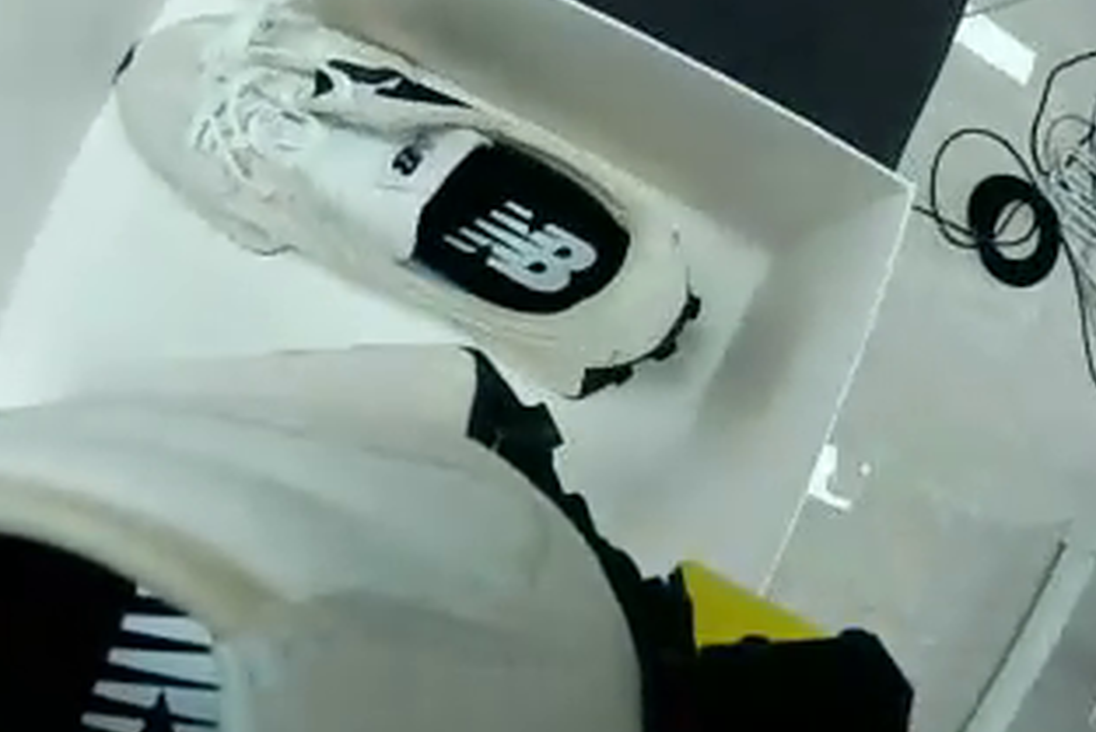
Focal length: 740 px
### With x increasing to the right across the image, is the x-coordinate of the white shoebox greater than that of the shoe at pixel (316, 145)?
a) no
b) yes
a)

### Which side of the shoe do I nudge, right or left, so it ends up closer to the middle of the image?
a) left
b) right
a)

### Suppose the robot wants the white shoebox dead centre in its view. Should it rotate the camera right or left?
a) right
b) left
b)

